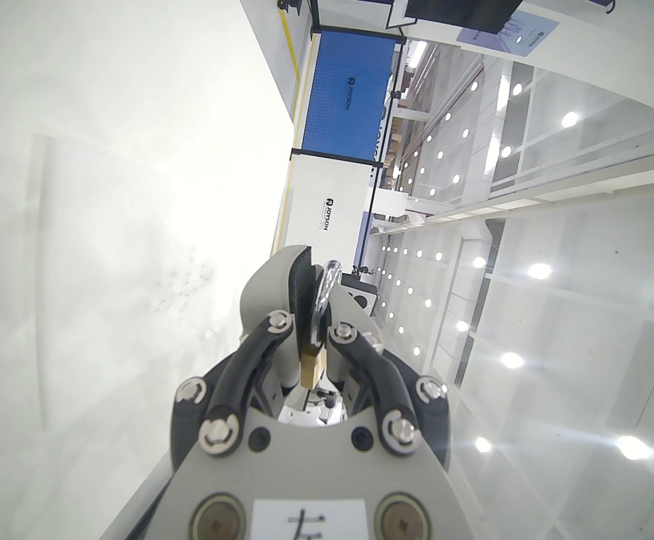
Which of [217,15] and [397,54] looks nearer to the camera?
[217,15]

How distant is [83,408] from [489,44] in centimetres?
424.5

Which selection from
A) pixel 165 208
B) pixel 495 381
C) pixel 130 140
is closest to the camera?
pixel 130 140

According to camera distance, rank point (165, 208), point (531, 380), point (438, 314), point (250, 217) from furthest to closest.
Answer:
1. point (438, 314)
2. point (531, 380)
3. point (250, 217)
4. point (165, 208)

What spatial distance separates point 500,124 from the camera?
601.9 centimetres

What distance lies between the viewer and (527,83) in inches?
213.68

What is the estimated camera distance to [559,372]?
4.751 metres

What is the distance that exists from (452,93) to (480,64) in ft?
3.175

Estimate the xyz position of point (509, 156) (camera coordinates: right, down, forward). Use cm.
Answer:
(479.4, -285.7, 587.4)

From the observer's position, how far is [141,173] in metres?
0.192

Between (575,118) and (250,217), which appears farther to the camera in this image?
(575,118)

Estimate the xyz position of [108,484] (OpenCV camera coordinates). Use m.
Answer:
(-0.216, 0.220, 0.226)

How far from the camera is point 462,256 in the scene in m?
7.423

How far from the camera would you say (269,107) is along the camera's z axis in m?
0.419

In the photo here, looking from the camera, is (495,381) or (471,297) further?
(471,297)

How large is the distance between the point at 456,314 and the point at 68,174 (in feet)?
28.404

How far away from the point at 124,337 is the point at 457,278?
28.196 feet

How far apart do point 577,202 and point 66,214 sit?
24.104 ft

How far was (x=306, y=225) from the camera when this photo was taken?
130.44 inches

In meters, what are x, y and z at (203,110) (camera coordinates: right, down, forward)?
(-0.120, -0.167, 0.248)

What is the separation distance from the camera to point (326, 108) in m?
3.028

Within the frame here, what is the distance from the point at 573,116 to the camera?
4372 mm

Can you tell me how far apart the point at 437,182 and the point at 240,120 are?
9.101m
